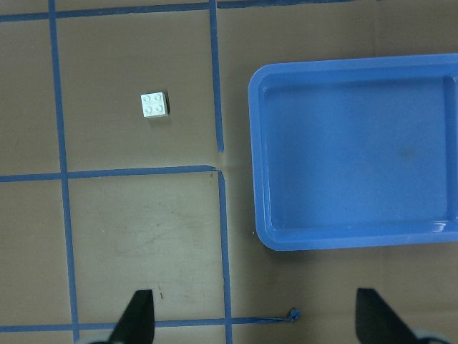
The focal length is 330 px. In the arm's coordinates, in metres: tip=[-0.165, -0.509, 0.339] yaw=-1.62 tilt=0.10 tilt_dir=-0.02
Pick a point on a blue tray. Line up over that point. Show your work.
Blue tray: pixel (353, 136)
Going straight down, the gripper lands at: (241, 208)
Gap right in the picture ≈ 0.169 m
Gap up in the picture ≈ 0.104 m
Picture right, in the arm's axes = (cos(yaw), sin(yaw)) = (cos(-1.62), sin(-1.62)) = (-0.049, -0.999)
Picture up, in the arm's axes = (-sin(yaw), cos(yaw)) = (0.999, -0.049)
Move = gap right × picture right + gap up × picture up = 0.169 × (-0.049, -0.999) + 0.104 × (0.999, -0.049) = (0.096, -0.174) m
New position = tip + move = (-0.165, -0.509) + (0.096, -0.174) = (-0.069, -0.683) m
Distance to move = √(0.096² + (-0.174)²) = 0.199 m
Lined up already (within 0.02 m)? 0.199 ≥ 0.02, so no
